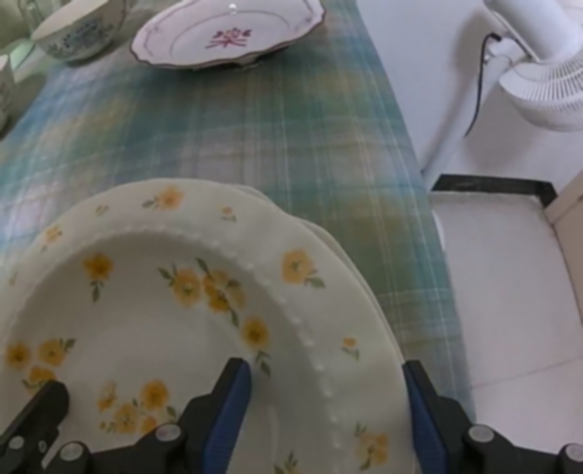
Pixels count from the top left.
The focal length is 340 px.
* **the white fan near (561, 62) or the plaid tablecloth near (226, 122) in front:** The plaid tablecloth.
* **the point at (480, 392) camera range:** 75.7cm.
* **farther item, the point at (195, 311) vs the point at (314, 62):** The point at (314, 62).
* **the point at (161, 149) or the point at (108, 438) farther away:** The point at (161, 149).
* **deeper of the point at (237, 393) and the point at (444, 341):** The point at (444, 341).
